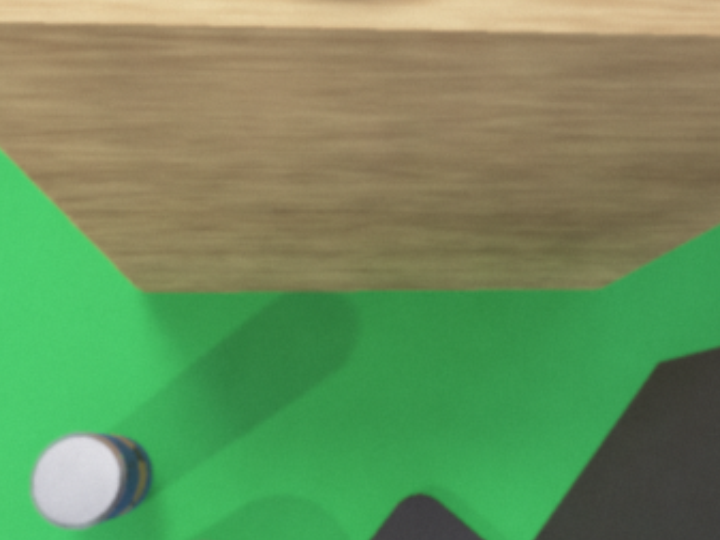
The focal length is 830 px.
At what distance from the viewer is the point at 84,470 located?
0.593m

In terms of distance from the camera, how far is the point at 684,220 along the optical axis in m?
0.544

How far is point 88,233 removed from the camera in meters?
0.543

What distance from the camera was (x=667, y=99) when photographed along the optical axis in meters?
0.349

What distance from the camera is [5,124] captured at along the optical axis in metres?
0.362

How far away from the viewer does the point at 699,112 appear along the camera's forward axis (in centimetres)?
36.3

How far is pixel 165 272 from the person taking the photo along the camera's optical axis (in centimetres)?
66.3

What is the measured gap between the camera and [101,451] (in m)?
0.597

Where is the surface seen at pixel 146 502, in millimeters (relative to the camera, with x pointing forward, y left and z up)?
(708, 178, -194)
